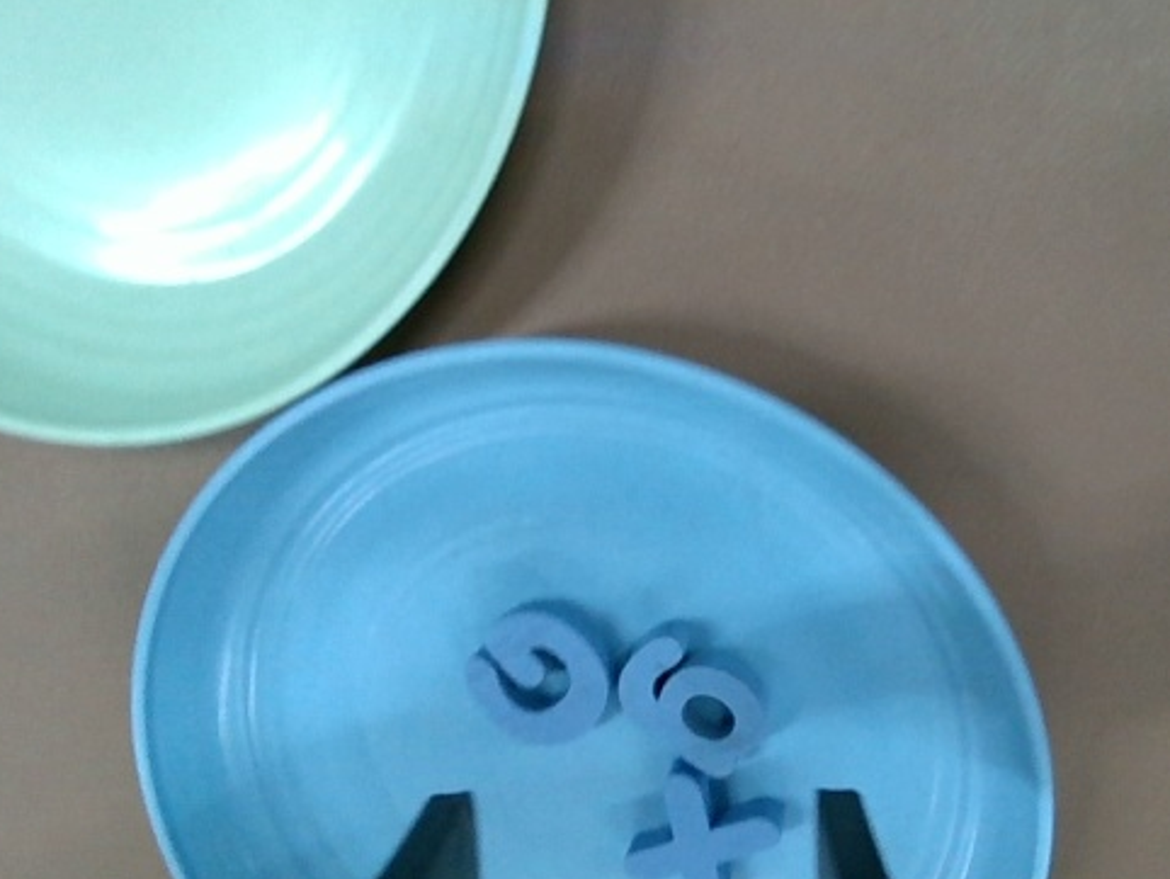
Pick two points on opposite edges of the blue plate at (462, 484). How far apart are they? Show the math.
True size ≈ 19.1 cm
Edges: (134, 708), (1032, 695)
Apparent size = sqrt((1032 - 134)^2 + (708 - 695)^2) = 898 px
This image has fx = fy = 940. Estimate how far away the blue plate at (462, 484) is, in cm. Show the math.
Distance from the camera = focal length * true size / apparent size = 940 * 19.1 / 898 = 20.0 cm
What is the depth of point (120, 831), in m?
0.26
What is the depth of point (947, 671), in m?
0.19
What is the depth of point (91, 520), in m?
0.23
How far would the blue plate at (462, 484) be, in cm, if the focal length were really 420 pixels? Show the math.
Distance from the camera = focal length * true size / apparent size = 420 * 19.1 / 898 = 8.9 cm
